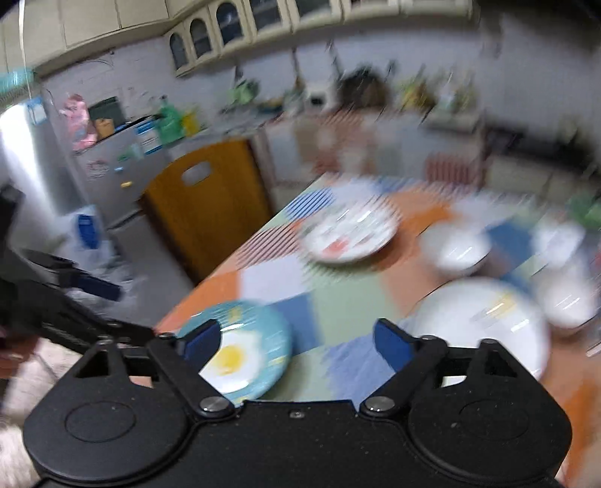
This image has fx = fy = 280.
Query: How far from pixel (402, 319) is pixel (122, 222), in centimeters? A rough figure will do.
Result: 140 cm
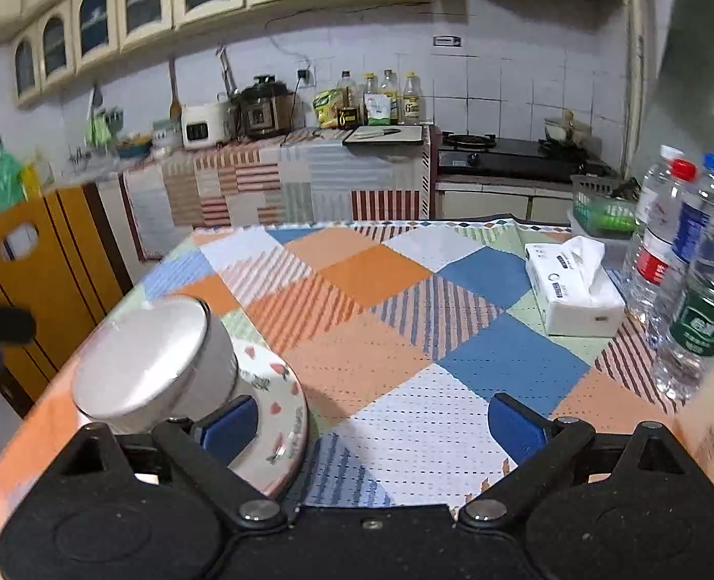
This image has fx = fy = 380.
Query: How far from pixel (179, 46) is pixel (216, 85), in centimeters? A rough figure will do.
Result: 33 cm
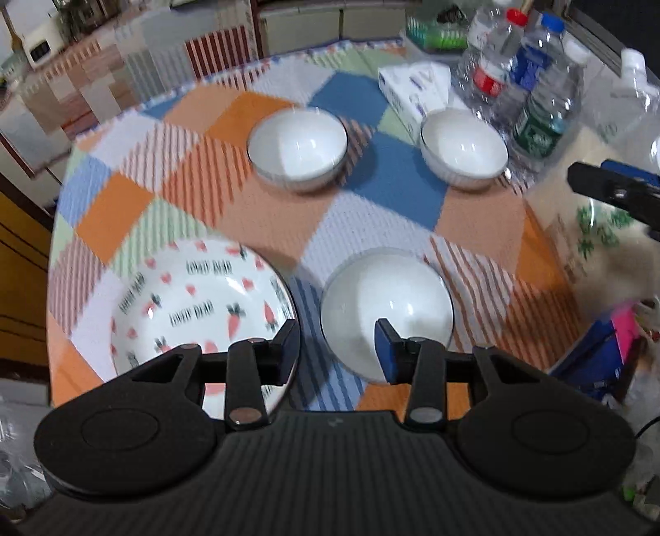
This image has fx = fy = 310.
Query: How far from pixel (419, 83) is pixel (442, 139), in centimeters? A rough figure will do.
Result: 10 cm
